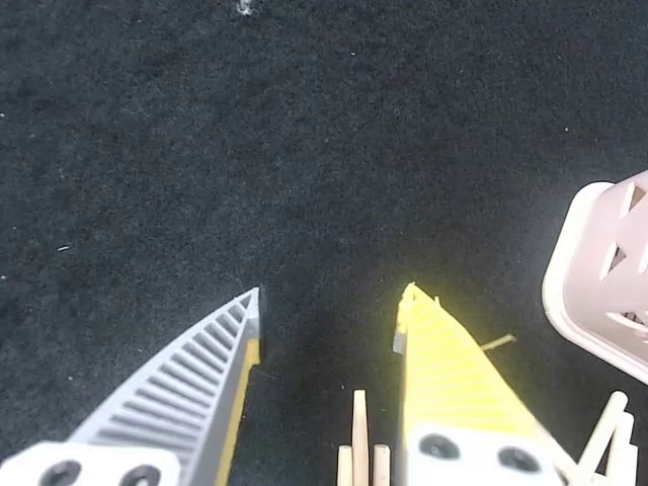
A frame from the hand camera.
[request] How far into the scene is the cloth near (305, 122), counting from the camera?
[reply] about 18.9 centimetres
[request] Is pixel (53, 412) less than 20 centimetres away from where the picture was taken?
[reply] yes
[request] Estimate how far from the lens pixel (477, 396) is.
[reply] about 9.2 centimetres
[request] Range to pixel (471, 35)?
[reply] about 21.5 centimetres
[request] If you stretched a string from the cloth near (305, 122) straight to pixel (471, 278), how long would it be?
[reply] about 9.2 centimetres
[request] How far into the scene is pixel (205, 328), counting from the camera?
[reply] about 10.6 centimetres
